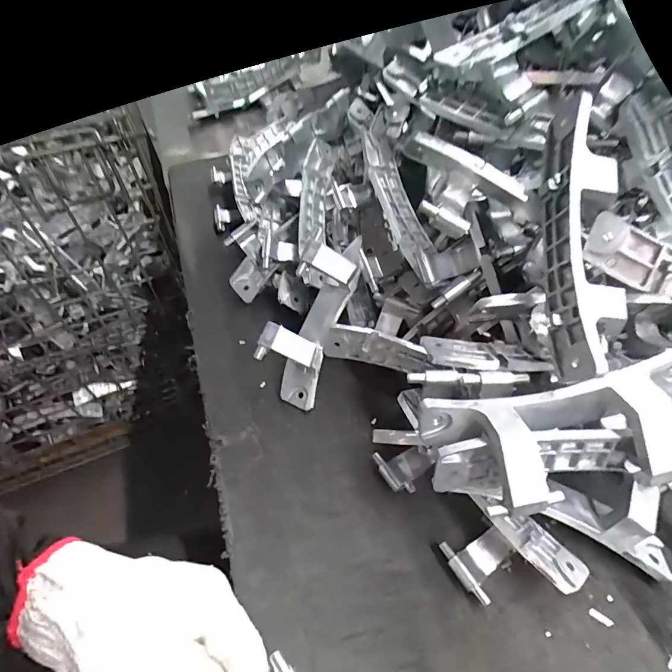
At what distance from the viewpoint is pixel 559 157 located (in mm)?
239

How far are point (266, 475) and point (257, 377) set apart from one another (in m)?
0.09

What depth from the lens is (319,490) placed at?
0.31 m

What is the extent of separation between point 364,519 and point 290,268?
8.76 inches

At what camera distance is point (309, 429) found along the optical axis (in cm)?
33.1

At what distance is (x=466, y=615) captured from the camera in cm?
25.3

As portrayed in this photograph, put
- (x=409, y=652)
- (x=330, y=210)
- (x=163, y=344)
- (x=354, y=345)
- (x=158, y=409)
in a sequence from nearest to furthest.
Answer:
(x=409, y=652), (x=354, y=345), (x=330, y=210), (x=163, y=344), (x=158, y=409)

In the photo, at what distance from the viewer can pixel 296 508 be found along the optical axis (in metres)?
0.30

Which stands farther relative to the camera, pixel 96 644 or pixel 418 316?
pixel 418 316

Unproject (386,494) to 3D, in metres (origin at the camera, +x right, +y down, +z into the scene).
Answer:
(0.036, 0.113, 0.298)

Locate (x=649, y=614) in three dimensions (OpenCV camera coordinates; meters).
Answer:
(0.185, 0.165, 0.248)

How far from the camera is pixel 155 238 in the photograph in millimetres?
699

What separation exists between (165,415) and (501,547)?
0.84 m

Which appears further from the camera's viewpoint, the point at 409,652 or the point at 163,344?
the point at 163,344

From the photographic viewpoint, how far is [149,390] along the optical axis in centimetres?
87.3

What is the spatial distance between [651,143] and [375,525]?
0.30 meters

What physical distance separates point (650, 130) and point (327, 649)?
14.37 inches

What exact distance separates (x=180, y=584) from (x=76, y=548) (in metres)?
0.07

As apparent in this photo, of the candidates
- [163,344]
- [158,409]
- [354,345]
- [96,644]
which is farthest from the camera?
[158,409]

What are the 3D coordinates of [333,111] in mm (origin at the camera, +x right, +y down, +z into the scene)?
(-3, -219, 408)

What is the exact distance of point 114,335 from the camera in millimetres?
732

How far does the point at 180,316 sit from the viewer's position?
741 mm

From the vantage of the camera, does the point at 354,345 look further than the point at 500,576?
Yes
